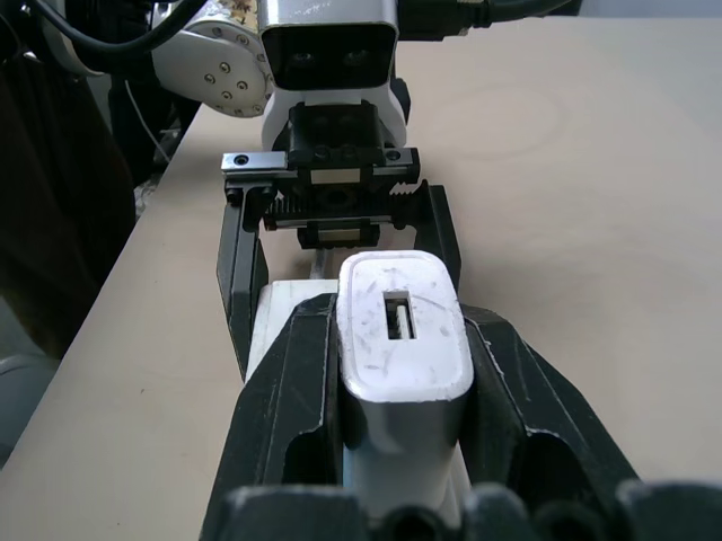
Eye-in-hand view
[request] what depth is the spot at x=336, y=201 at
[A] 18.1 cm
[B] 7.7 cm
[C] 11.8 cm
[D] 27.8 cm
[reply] [A]
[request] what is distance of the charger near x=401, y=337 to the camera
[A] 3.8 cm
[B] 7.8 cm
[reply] [B]
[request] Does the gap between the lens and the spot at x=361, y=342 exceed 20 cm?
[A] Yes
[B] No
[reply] [B]
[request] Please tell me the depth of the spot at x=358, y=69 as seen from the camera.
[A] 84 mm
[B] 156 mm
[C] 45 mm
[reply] [B]
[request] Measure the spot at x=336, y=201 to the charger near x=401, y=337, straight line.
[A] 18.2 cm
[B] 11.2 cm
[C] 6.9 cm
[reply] [B]
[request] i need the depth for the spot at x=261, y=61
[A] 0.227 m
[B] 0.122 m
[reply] [A]
